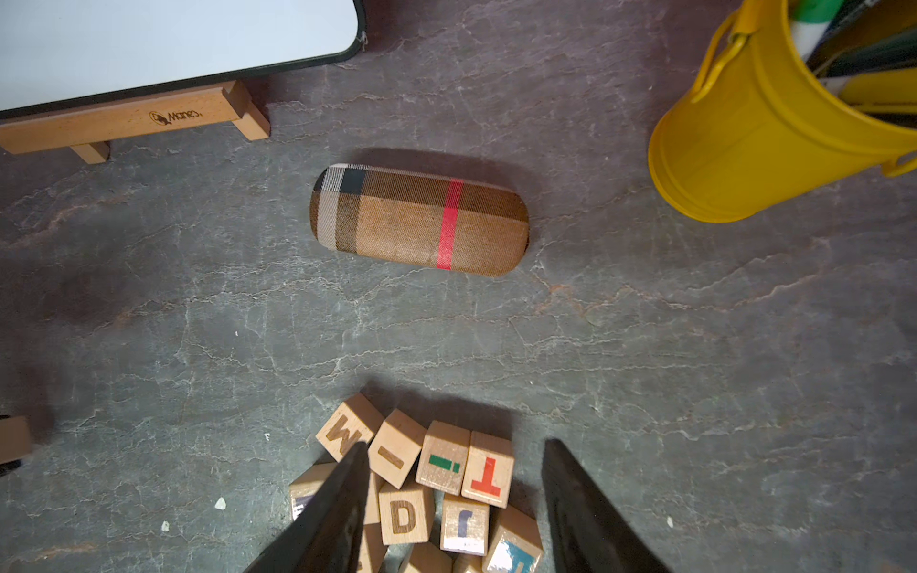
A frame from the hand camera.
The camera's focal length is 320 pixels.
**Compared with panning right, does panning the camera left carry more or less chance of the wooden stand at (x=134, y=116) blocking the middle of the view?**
more

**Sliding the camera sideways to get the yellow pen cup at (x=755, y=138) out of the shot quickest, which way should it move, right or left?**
left

